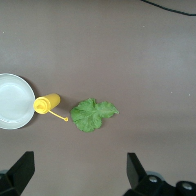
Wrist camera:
For the fingertips to be even with the lettuce near column 92, row 114, the arm must advance 394mm.
In this image, the lettuce near column 92, row 114 sits on the gripper's right.
